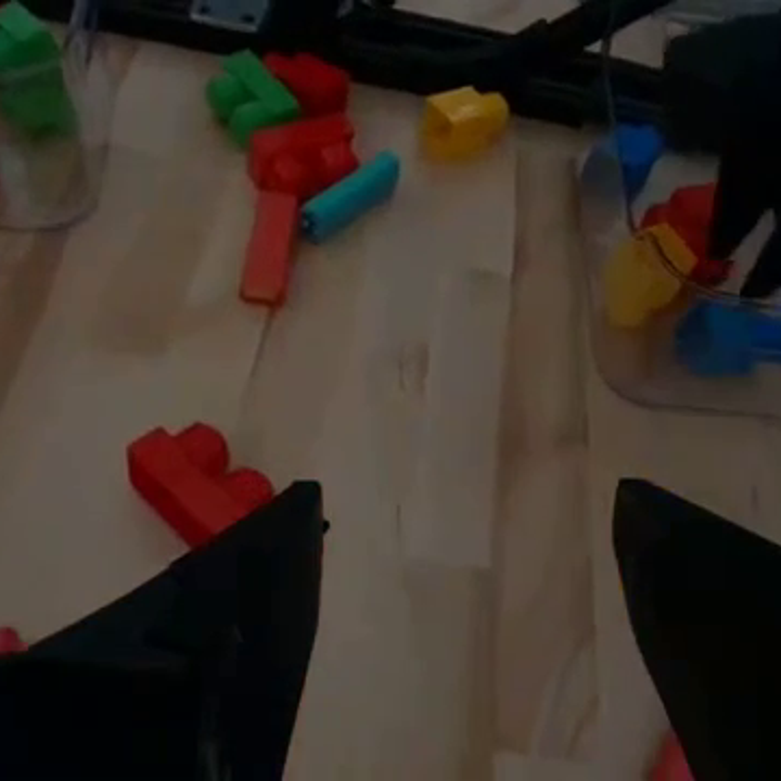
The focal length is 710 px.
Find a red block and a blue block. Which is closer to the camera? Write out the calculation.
Red block: at (200, 495), depth ≈ 30.2 cm
Blue block: at (335, 207), depth ≈ 41.8 cm
Depths: 30.2 < 41.8
Answer: red block
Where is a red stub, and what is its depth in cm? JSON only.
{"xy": [276, 205], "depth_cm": 42.1}
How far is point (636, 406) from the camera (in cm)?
40.3
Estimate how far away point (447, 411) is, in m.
0.380
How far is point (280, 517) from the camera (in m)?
0.091
